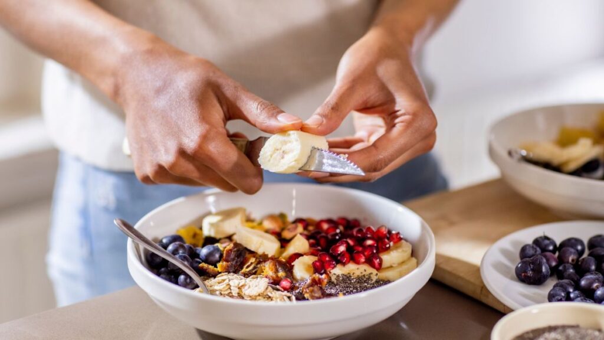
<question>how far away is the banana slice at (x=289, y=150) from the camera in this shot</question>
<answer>0.800 metres.</answer>
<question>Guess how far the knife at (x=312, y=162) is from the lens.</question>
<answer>0.797 metres.</answer>
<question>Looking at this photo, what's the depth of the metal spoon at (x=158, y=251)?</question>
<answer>0.778 metres.</answer>
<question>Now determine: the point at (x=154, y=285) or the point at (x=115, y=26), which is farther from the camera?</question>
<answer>The point at (x=115, y=26).</answer>
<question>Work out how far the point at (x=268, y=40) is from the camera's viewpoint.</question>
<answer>1.048 metres.</answer>
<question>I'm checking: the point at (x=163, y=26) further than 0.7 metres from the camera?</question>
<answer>Yes.</answer>
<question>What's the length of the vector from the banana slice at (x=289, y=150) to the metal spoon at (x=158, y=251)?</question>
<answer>0.124 metres.</answer>
